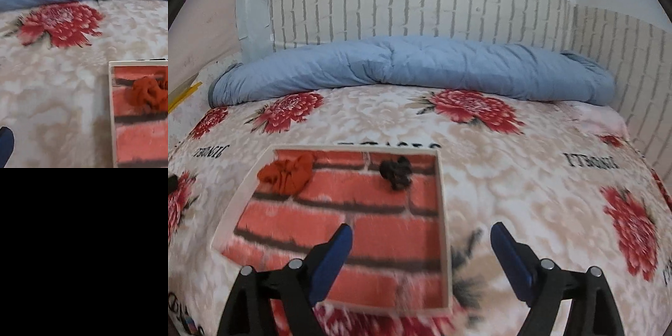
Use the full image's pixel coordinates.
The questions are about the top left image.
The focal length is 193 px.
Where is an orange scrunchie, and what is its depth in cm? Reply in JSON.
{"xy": [158, 90], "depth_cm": 26.5}
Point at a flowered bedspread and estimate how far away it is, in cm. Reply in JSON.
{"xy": [42, 113], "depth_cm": 30.4}
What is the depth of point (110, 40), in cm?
45.4
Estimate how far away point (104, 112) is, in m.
0.301
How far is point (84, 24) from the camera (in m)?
0.520
